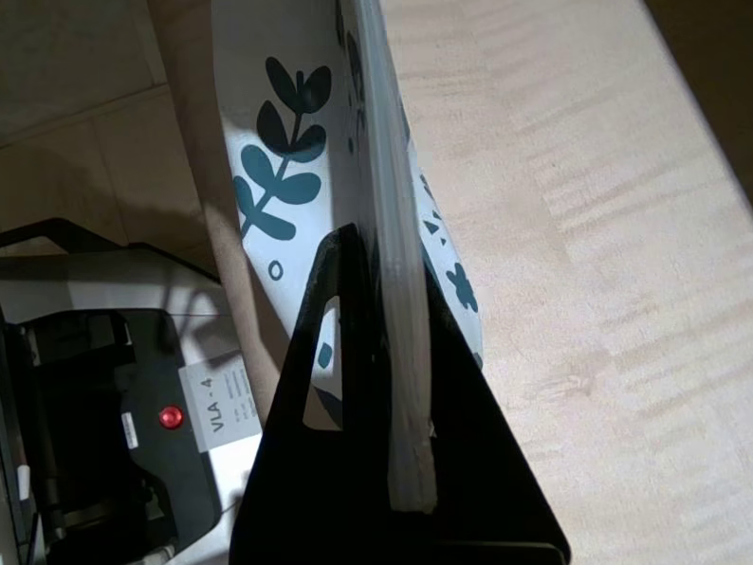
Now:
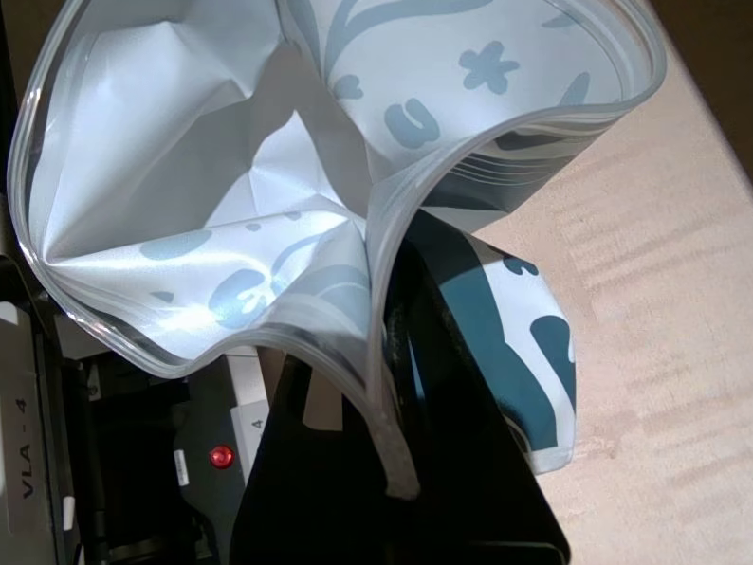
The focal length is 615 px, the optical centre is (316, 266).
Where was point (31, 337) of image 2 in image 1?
out of view
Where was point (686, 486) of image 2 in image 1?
[655, 418]
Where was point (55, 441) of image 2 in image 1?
[4, 409]
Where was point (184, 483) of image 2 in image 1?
[133, 446]
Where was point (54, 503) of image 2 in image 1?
[8, 474]
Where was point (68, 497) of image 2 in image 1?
[22, 466]
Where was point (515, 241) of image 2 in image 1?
[490, 186]
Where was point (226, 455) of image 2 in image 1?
[175, 415]
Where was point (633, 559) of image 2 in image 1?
[608, 489]
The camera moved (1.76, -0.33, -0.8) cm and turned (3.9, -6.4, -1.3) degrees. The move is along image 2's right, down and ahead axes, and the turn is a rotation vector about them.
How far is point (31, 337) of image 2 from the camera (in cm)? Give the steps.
Match in image 1: out of view, so can't triangulate
Depth by eye ≈ 41.7 cm
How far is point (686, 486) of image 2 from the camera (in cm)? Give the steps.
Match in image 1: (655, 418)
Lens distortion: small
Without the rotation = (655, 418) rotated by (-3.9, 6.4, 1.3) degrees = (755, 486)
Shift in x = 755 − 686 = 69 px
Pixels from centre = 755 − 316 = 439 px
Depth = (focal length × move right − pixels from centre × move ahead) / shift = (615 × 1.76 − 439 × (-0.8)) / 69 = (1082.4 − (-351.2)) / 69 = 1433.6 / 69 = 20.8 cm
